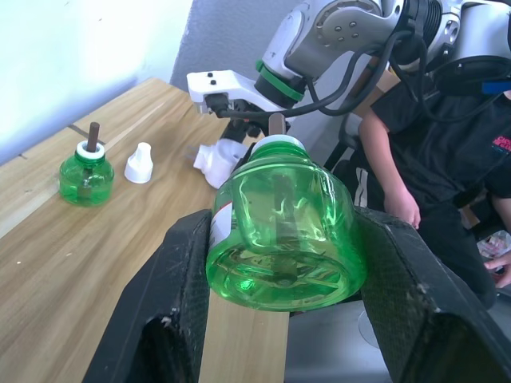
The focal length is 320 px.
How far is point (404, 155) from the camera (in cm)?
95.9
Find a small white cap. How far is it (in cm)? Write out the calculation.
Position in the image: (139, 167)
Edges: (136, 183), (144, 143)
Apparent size = sqrt((144 - 136)^2 + (183 - 143)^2) = 41 px
Physical size: about 4.3 cm
Depth = focal length * physical size / apparent size = 320 * 4.3 / 41 = 33.6 cm
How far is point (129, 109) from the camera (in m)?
0.432
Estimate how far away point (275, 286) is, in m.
0.088
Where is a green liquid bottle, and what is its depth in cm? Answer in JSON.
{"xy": [85, 171], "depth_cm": 27.1}
